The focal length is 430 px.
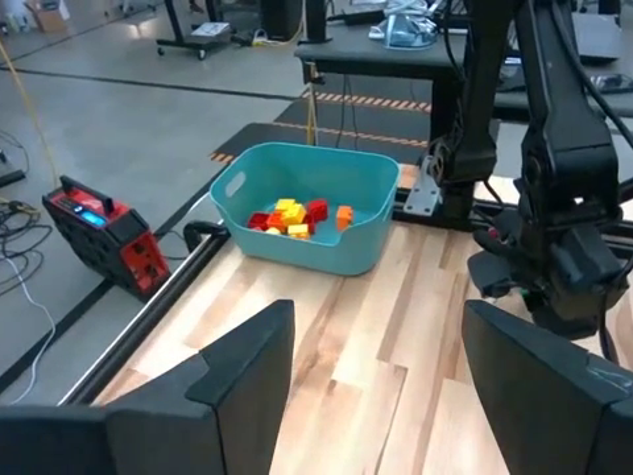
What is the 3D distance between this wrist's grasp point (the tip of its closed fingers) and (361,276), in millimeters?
555

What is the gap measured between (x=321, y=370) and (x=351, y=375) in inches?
1.57

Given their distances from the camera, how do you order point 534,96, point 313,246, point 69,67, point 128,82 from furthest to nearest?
point 69,67
point 128,82
point 313,246
point 534,96

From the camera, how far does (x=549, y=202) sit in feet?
1.234

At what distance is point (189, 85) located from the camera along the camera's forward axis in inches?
149.26

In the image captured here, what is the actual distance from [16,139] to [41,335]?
2.162 metres

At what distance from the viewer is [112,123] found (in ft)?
10.912

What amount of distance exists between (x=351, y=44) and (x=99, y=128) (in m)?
2.812

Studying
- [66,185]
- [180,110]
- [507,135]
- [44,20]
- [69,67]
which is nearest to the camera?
[66,185]

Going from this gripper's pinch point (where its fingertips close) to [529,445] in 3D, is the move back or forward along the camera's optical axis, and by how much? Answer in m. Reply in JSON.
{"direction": "back", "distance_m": 0.035}

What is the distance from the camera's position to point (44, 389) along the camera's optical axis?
5.177 feet

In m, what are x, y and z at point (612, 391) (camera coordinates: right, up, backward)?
(0.043, -0.022, -0.058)

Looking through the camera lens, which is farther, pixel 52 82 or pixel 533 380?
pixel 52 82

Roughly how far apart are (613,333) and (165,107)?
138.57 inches

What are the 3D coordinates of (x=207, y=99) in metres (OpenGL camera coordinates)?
(-0.869, 1.108, -3.495)

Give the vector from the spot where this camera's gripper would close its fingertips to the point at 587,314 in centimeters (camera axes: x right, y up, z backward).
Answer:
(24.0, -5.3, -27.8)

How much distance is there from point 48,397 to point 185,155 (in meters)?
1.688

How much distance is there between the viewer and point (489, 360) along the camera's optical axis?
8.7 centimetres

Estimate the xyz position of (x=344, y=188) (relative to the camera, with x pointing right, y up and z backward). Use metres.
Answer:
(0.051, 0.087, -0.752)

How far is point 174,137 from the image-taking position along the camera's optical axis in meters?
3.031

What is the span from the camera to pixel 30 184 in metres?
2.740

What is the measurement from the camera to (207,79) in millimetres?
3837

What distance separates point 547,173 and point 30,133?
3.842m

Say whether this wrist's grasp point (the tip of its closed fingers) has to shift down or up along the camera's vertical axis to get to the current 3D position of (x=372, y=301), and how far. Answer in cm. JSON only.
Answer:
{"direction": "down", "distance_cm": 7.3}

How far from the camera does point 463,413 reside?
1.562 feet

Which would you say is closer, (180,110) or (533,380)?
(533,380)

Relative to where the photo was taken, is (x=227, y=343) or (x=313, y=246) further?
(x=313, y=246)
